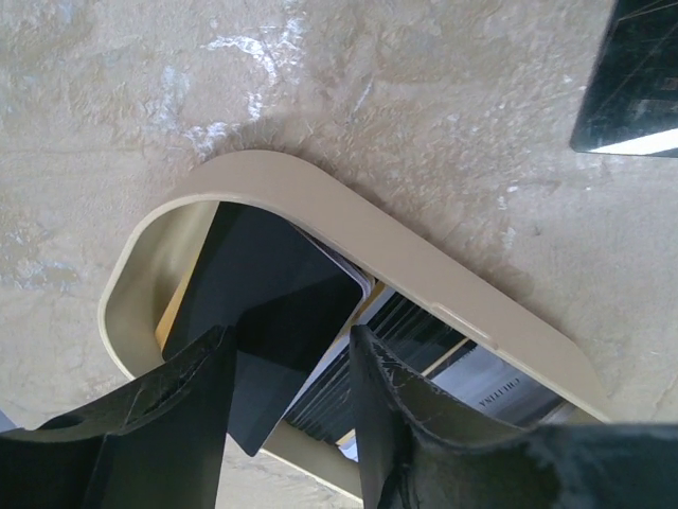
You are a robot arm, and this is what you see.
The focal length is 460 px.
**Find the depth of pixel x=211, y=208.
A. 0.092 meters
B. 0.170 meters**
B

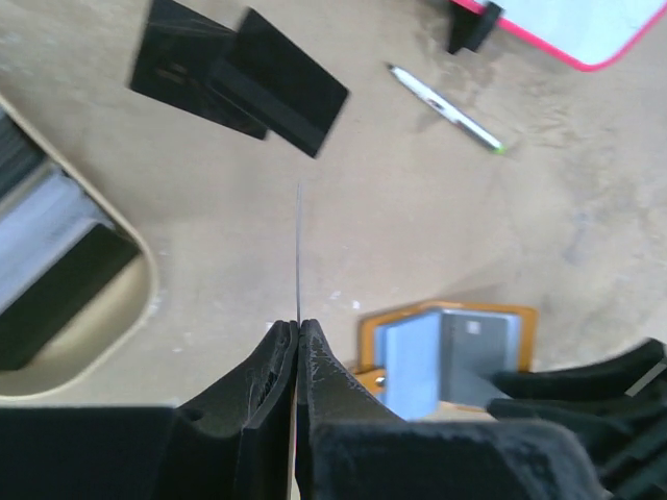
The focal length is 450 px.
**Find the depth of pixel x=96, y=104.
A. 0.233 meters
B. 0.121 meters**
A

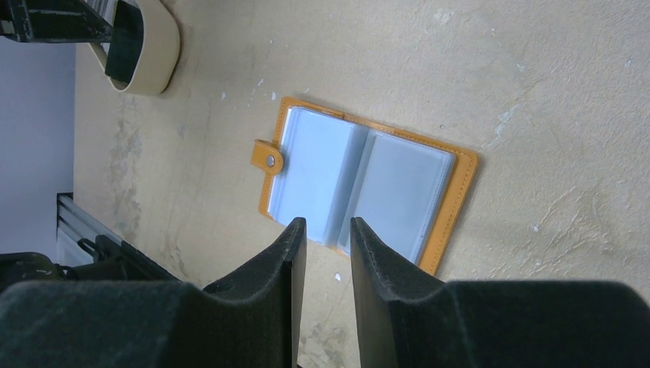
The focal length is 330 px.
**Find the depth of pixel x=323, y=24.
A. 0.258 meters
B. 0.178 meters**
A

